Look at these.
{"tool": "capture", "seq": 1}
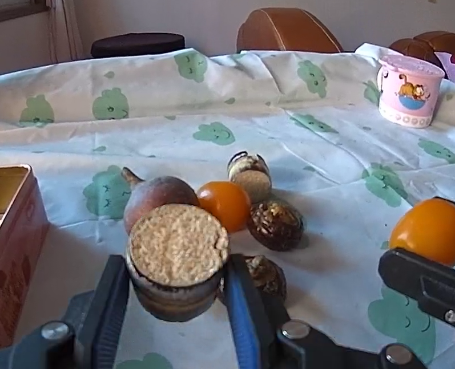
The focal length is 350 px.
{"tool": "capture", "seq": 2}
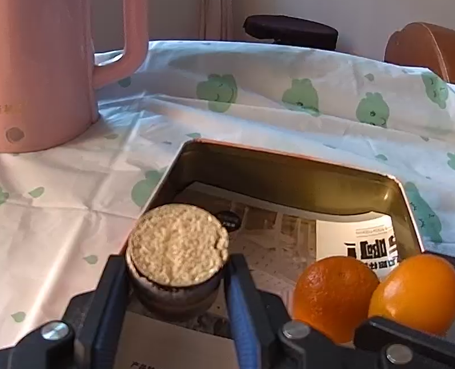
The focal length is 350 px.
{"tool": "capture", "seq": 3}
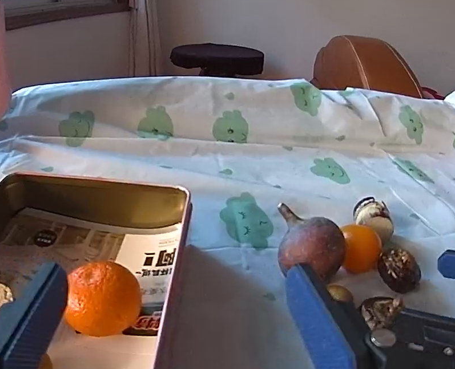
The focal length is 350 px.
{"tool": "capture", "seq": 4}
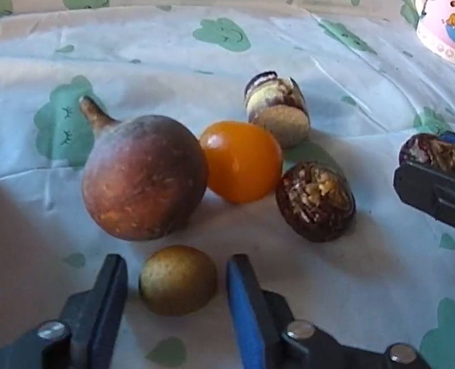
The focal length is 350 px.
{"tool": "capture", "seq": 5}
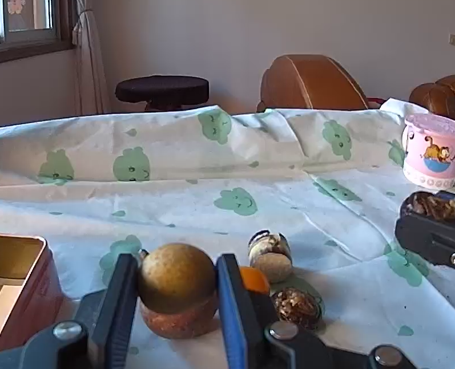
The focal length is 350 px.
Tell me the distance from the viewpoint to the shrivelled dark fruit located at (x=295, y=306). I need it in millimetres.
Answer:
about 200 millimeters
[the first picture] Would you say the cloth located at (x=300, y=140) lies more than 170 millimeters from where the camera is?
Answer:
yes
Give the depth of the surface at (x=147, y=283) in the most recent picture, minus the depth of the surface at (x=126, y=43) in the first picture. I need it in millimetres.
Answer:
-1850 millimeters
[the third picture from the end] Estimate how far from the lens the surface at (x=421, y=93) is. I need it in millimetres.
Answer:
about 1242 millimeters
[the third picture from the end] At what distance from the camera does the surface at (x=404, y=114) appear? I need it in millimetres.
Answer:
about 482 millimeters
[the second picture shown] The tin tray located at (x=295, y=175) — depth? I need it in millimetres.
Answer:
about 233 millimeters
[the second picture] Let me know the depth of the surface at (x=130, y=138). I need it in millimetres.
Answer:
about 310 millimeters
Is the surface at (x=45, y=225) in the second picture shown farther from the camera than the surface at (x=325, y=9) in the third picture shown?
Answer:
no
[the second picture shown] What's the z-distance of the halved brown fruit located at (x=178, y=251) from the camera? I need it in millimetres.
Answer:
about 108 millimeters
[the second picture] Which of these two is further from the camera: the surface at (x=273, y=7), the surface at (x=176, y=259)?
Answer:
the surface at (x=273, y=7)
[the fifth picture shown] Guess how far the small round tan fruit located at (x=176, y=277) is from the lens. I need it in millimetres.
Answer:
about 108 millimeters
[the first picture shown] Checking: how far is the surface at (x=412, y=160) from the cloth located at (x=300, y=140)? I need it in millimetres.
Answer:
about 132 millimeters
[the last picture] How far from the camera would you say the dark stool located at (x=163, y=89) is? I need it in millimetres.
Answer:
about 1988 millimeters
